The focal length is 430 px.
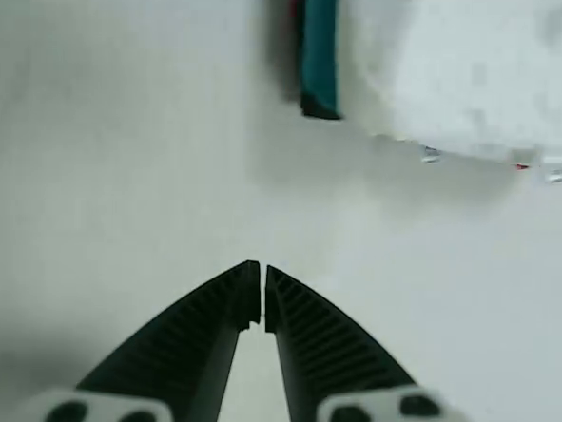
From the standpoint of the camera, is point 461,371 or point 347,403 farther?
point 461,371

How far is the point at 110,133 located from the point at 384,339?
0.203 metres

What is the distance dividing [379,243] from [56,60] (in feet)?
0.684

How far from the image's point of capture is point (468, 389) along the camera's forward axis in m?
0.273

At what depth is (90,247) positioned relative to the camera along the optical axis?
24.8 cm

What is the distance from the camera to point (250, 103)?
0.798ft

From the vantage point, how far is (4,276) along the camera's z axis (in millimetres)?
247

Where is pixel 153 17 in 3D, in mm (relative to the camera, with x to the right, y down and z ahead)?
(-69, -105, 235)

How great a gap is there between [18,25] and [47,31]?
15 millimetres

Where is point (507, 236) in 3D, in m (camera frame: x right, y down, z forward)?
(0.138, 0.015, 0.262)

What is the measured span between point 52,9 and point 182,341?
0.710 ft

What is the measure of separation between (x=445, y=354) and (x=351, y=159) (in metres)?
0.137

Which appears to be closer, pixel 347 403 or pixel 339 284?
pixel 347 403

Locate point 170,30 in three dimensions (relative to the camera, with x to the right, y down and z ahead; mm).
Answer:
(-60, -98, 236)

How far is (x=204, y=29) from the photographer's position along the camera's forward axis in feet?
0.779

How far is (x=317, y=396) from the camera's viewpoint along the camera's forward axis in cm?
8.2

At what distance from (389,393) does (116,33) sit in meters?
0.230

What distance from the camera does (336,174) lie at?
0.251m

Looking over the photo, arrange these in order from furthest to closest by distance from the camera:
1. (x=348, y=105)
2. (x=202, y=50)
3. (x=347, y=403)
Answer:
(x=202, y=50)
(x=348, y=105)
(x=347, y=403)

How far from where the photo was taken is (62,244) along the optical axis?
246mm

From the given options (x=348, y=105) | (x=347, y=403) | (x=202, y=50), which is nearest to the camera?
(x=347, y=403)

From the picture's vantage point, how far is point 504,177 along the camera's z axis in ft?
0.843
